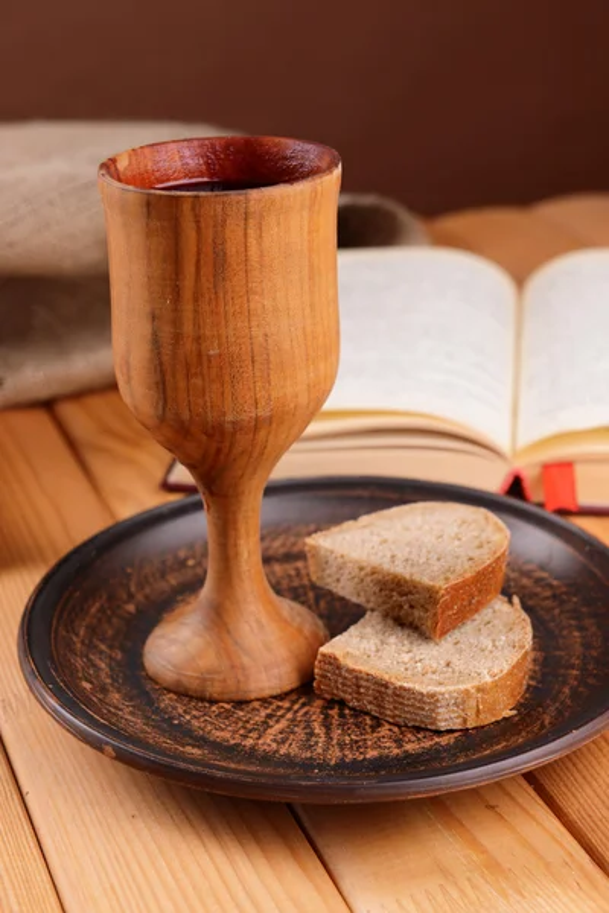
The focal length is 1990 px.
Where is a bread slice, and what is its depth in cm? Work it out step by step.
Position in the image: (431, 668)
Edge pixels: (315, 677), (529, 662)
Apparent size = √((529 - 315)² + (677 - 662)²) = 215 px
Real size ≈ 6.5 cm
Depth = focal length · real size / apparent size = 1990 · 6.5 / 215 = 60.2 cm
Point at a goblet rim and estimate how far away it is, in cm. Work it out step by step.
Position in the image: (232, 192)
Edge pixels: (98, 171), (341, 162)
Apparent size = √((341 - 98)² + (171 - 162)²) = 243 px
Real size ≈ 7.1 cm
Depth = focal length · real size / apparent size = 1990 · 7.1 / 243 = 58.1 cm
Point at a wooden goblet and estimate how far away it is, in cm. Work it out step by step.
Position in the image: (227, 370)
Edge pixels: (223, 137), (236, 699)
Apparent size = √((236 - 223)² + (699 - 137)²) = 562 px
Real size ≈ 16.4 cm
Depth = focal length · real size / apparent size = 1990 · 16.4 / 562 = 58.1 cm
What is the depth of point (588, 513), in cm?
76.3
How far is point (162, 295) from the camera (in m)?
0.568
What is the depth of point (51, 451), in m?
0.843
